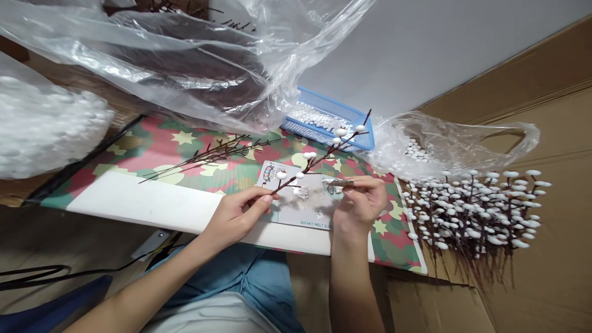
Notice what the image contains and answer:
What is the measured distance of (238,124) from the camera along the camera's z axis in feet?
0.68

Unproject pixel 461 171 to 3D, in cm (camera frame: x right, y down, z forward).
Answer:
(36.4, 1.2, 40.2)

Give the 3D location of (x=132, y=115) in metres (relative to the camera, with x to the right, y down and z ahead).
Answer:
(-0.289, -0.120, 0.226)

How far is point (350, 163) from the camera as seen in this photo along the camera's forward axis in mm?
440

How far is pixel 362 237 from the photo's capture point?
9.10 inches

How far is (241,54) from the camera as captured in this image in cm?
15.7

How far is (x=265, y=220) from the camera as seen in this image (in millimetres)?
255

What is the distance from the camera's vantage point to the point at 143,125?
0.759ft

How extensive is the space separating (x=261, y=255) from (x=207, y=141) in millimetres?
367

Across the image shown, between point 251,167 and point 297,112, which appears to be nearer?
point 251,167

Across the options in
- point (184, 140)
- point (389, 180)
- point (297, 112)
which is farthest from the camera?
point (389, 180)

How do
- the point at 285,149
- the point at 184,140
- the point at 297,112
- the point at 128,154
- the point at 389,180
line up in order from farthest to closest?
1. the point at 389,180
2. the point at 297,112
3. the point at 285,149
4. the point at 184,140
5. the point at 128,154

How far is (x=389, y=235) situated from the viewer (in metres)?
0.37

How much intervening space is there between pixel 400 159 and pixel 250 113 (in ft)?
1.44

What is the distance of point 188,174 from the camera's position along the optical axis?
23.4 centimetres

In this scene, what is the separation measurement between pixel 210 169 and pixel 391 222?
1.391ft

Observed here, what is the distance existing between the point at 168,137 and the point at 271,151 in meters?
0.20

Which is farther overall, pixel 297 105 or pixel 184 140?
pixel 297 105

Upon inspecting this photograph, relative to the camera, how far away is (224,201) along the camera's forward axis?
0.622ft

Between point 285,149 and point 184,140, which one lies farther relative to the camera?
point 285,149

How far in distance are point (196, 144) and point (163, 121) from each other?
85 millimetres

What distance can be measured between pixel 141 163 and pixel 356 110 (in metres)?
0.54

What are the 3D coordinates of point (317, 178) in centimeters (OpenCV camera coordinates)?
(4.4, 3.4, 34.3)
